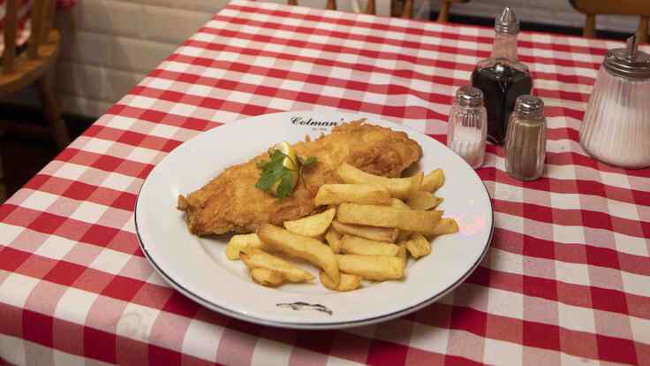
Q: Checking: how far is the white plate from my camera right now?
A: 79.5 cm
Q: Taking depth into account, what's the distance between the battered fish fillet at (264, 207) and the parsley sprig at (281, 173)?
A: 3.3 cm
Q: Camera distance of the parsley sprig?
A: 87.4 cm
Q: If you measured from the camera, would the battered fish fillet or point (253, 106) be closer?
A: the battered fish fillet
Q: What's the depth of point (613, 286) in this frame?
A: 85.9 cm
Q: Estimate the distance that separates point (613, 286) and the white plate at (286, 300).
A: 27.9 cm
